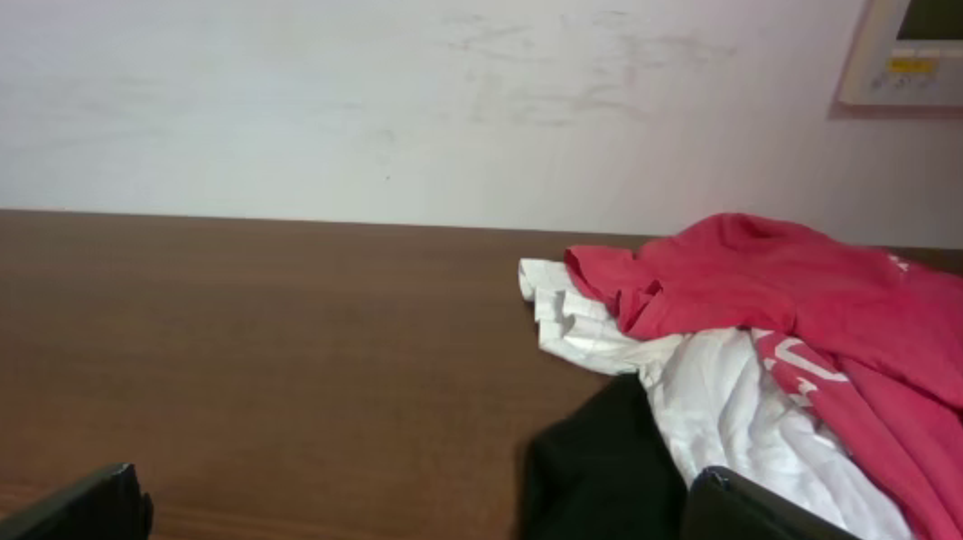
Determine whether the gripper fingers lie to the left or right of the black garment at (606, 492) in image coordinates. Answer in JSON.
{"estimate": "left"}

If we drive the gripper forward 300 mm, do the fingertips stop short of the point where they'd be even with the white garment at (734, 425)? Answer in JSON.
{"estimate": false}

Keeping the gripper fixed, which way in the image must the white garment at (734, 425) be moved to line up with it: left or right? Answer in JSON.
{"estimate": "left"}

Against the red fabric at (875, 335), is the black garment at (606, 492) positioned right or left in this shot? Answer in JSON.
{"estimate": "left"}

